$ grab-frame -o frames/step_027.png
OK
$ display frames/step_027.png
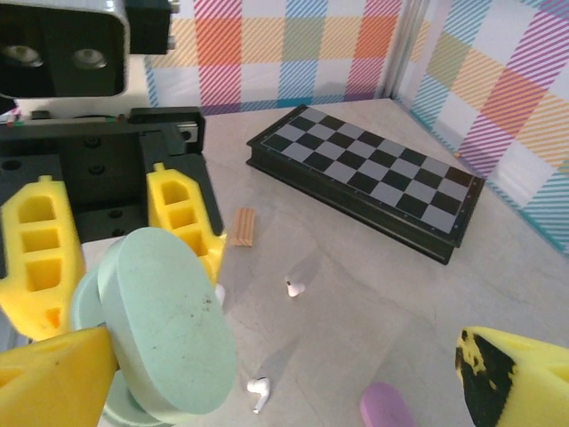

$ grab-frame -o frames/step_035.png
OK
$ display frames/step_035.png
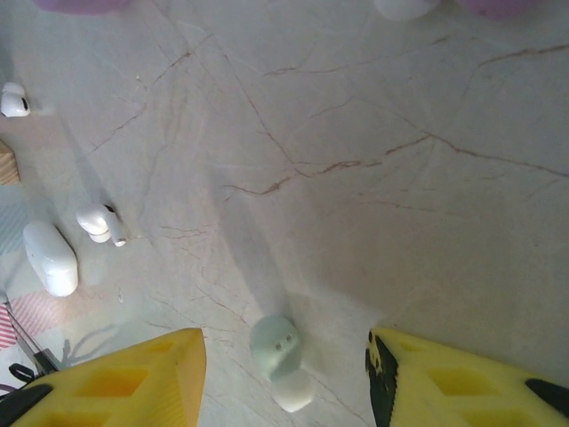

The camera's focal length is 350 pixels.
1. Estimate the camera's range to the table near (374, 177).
about 80mm
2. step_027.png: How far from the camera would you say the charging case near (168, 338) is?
about 96mm
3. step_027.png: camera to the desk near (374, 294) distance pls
about 446mm
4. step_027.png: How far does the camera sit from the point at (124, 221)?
about 181mm
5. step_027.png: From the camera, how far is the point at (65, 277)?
about 117mm
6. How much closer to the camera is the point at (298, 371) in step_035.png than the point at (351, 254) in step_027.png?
375mm
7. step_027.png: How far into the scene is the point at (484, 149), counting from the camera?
about 657mm
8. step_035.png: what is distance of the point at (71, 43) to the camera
about 170mm
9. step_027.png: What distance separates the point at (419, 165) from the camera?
about 579mm
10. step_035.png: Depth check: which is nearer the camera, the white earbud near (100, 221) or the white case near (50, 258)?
the white earbud
